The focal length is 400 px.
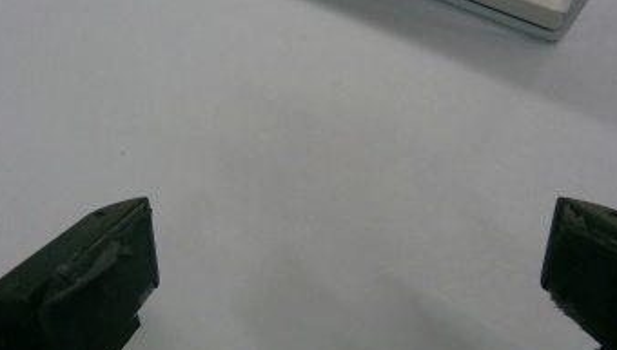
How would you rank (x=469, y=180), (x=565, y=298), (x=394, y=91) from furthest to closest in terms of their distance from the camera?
(x=394, y=91) > (x=469, y=180) > (x=565, y=298)

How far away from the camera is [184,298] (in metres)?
0.130

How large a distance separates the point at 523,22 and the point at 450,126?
8.2 centimetres

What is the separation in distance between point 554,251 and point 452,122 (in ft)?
0.339

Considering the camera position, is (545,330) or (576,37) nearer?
(545,330)

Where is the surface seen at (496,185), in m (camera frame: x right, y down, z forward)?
(0.076, 0.004, 0.157)

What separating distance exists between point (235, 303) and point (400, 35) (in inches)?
6.21

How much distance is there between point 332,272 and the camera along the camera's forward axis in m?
0.136

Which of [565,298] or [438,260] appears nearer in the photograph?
[565,298]

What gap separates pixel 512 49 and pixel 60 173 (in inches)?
8.58

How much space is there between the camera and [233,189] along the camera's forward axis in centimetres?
15.4

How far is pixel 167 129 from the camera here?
0.557ft

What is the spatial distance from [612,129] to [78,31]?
10.26 inches

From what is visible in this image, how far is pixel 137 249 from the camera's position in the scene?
0.079m

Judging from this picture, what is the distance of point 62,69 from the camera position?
0.188m

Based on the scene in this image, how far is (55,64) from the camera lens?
19.0 cm

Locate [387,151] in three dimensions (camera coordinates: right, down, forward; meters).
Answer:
(0.033, -0.010, 0.166)

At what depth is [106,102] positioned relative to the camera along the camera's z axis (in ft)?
0.583

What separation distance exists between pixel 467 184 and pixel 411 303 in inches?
2.21

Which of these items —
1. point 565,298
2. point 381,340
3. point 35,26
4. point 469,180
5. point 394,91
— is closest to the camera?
point 565,298

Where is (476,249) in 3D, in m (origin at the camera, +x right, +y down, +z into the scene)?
(0.061, 0.027, 0.142)

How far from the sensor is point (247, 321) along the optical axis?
0.414 feet

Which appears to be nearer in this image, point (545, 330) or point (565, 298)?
point (565, 298)
